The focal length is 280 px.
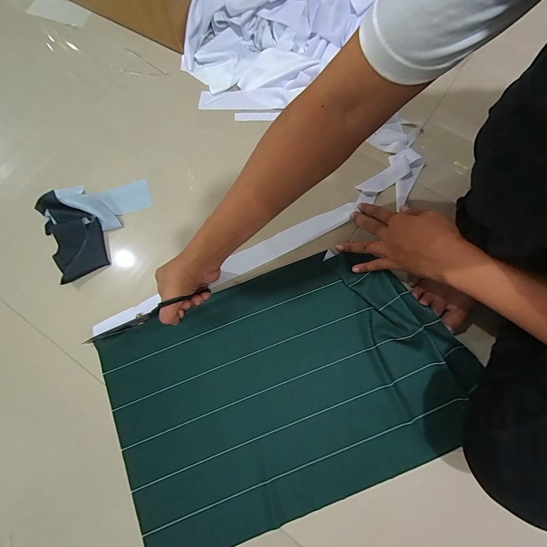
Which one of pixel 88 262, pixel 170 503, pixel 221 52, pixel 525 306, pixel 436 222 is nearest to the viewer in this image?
pixel 525 306

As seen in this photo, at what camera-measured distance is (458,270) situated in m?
0.348

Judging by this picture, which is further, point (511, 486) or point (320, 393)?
point (320, 393)

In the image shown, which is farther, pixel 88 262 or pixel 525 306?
pixel 88 262

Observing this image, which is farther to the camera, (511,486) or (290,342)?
(290,342)

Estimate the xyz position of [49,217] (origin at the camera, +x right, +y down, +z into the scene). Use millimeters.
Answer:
(-395, -98, 499)

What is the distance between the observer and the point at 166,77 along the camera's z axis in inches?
23.53

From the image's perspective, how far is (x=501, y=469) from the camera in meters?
0.310

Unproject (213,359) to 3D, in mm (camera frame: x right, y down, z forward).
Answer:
(-100, 142, 467)

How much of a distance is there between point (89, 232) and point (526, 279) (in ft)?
2.085

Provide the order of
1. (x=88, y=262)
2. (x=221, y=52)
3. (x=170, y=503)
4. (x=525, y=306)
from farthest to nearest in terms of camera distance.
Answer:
(x=221, y=52) → (x=88, y=262) → (x=170, y=503) → (x=525, y=306)

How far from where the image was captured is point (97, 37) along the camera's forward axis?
60.0cm

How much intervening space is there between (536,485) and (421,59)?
1.397 feet

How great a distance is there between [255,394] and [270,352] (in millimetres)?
69

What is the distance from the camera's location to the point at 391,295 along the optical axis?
0.469 metres

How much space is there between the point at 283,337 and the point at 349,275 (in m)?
0.156

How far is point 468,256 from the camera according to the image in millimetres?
342

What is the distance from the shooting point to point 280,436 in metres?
0.435

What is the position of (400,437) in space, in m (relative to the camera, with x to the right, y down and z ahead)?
(0.194, 0.250, 0.431)

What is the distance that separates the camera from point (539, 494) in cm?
29.4

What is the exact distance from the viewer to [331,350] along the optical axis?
18.31 inches

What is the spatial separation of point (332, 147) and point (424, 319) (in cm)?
30.8

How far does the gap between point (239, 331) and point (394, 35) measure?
16.21 inches
